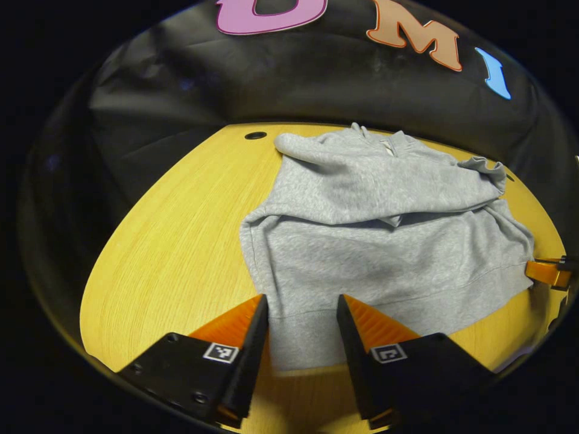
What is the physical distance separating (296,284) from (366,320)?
0.228 feet

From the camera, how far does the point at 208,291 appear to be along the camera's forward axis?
0.155 meters

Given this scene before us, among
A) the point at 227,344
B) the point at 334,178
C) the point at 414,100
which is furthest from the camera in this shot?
the point at 414,100

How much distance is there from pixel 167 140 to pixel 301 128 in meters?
0.406

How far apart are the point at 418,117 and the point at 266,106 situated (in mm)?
432

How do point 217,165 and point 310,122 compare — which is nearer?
point 217,165

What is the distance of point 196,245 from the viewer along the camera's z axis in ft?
0.639

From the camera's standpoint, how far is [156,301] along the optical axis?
14.2 centimetres

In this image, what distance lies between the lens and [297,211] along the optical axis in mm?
204

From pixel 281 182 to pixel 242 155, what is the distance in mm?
162

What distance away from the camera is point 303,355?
0.329 feet

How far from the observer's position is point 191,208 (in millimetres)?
241

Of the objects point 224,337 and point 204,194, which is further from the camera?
point 204,194

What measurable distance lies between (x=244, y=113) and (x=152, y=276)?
1.681 feet

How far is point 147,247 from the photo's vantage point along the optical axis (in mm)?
192

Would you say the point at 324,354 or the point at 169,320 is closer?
the point at 324,354

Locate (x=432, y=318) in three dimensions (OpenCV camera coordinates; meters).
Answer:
(0.117, 0.097, 0.106)

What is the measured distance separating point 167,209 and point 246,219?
14.2 centimetres

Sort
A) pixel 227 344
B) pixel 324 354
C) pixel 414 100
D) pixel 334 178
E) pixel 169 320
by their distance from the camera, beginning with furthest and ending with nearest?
pixel 414 100
pixel 334 178
pixel 169 320
pixel 324 354
pixel 227 344

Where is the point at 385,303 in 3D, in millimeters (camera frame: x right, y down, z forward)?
(77, 81, 129)

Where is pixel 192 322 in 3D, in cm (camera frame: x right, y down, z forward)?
(-8.8, 10.5, 13.1)

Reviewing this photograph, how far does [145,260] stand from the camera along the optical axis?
178 mm

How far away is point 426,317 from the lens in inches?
4.27
